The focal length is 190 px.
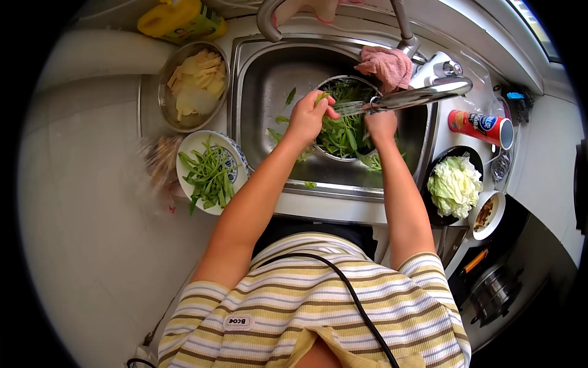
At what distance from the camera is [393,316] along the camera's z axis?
16.0cm

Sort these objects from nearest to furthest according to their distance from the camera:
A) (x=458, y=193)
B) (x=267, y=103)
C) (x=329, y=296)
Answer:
(x=329, y=296), (x=458, y=193), (x=267, y=103)

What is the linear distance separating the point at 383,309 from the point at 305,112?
321 millimetres

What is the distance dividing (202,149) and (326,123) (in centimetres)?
35.5

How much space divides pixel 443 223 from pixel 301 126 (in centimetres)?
55.6

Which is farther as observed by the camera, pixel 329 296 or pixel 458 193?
pixel 458 193

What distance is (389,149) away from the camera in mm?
372

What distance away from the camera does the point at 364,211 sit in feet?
1.72

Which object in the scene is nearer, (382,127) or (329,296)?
(329,296)

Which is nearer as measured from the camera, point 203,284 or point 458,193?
point 203,284

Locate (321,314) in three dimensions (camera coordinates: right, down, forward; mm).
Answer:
(22, 148, 182)

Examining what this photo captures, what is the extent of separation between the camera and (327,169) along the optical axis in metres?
0.61

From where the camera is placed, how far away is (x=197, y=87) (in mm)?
381

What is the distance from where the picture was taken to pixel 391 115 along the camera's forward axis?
39.1cm

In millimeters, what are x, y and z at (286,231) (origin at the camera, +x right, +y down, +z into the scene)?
(-45, 119, 506)

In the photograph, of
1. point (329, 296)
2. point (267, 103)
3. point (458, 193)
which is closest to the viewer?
point (329, 296)

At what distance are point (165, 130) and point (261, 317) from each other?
55.9cm

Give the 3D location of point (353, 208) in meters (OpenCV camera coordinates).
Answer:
(0.146, 0.059, 0.524)

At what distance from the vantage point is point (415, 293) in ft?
0.56

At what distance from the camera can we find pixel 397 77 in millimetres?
315

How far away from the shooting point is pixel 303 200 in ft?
1.73

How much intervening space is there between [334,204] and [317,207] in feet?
0.15

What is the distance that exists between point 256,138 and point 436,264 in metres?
0.61
